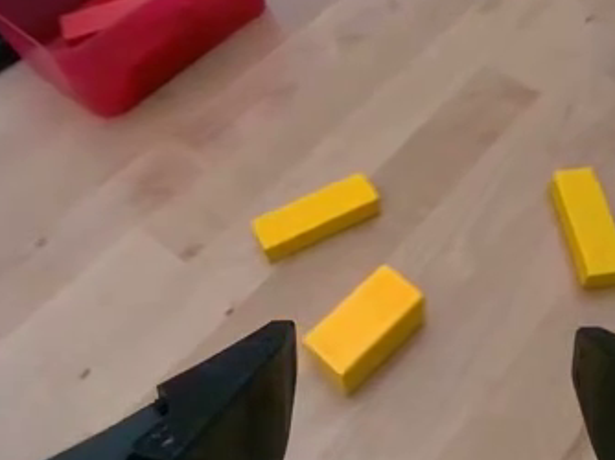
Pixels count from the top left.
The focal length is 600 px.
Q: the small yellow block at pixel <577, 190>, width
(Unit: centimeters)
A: The small yellow block at pixel <577, 190> has a width of 2.7 cm.
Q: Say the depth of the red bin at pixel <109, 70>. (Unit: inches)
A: Seen from the camera, the red bin at pixel <109, 70> lies at a depth of 15.8 in.
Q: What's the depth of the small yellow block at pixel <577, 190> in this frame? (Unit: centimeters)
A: The camera sees the small yellow block at pixel <577, 190> at a depth of 35.3 cm.
